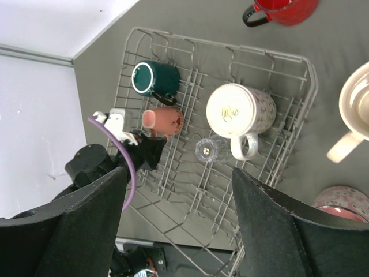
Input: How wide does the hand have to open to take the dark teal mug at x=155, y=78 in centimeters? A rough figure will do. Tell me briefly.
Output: 8 cm wide.
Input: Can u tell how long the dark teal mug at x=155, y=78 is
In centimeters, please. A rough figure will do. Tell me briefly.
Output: Maybe 12 cm.
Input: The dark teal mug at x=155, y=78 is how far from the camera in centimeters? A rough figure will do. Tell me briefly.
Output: Estimated at 51 cm.
